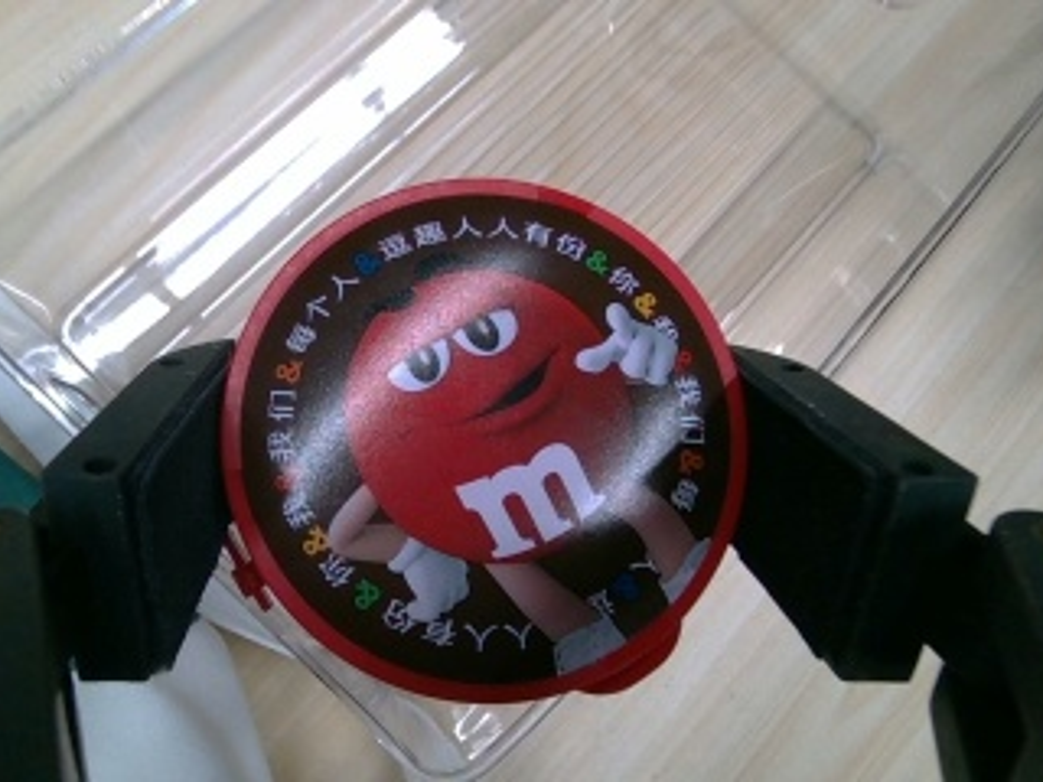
Question: In the real world, how wide is the round red candy tin? Give it in cm. Round it. Just the number.
Answer: 6

Question: Estimate the distance between the camera and the round red candy tin. Give it in cm. Round it. Just the number.
Answer: 9

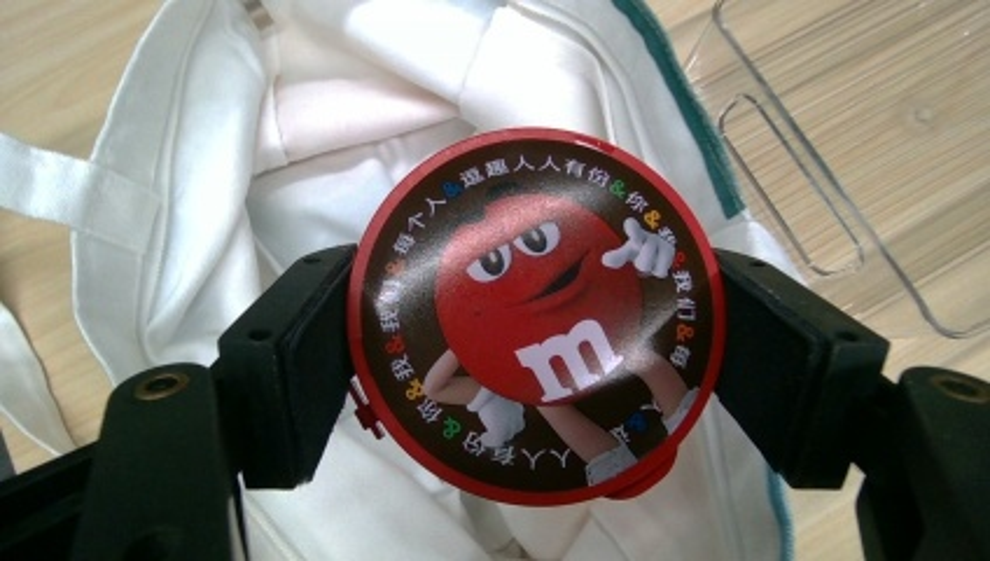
Question: Estimate the distance between the camera and the round red candy tin. Give it in cm. Round it. Just the number.
Answer: 9

